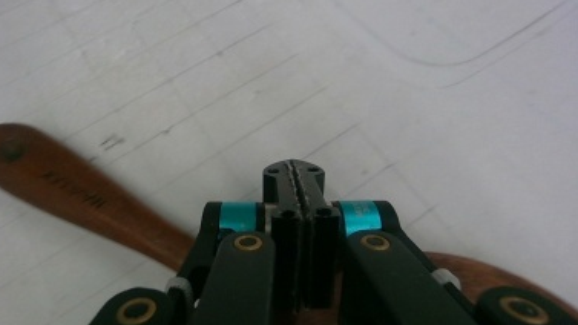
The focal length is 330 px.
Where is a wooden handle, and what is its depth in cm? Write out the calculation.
Position in the image: (26, 161)
Endpoints: (68, 220), (98, 171)
Span in the image = √((98 − 68)² + (220 − 171)²) = 57 px
Real span ≈ 1.9 cm
Depth = focal length × real span ÷ span in the image = 330 × 1.9 ÷ 57 = 11.0 cm
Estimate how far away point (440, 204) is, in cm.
11.1
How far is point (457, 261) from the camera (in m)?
0.095
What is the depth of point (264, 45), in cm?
13.8
